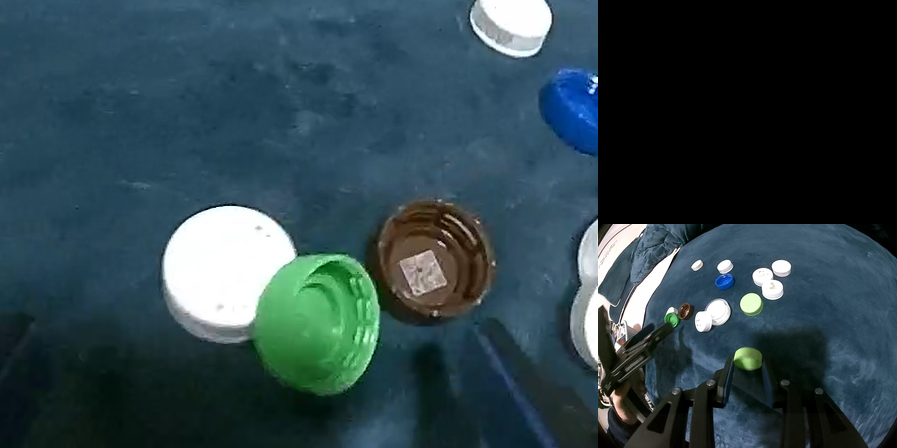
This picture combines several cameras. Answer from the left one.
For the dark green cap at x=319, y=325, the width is 2.6 centimeters.
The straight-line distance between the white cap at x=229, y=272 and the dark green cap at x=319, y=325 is 2.4 centimeters.
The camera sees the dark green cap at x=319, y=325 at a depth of 11.5 centimeters.
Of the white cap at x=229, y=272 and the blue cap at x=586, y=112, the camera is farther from the blue cap.
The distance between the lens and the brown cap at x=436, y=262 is 13.7 centimeters.
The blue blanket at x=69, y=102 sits 16.0 centimeters from the camera.
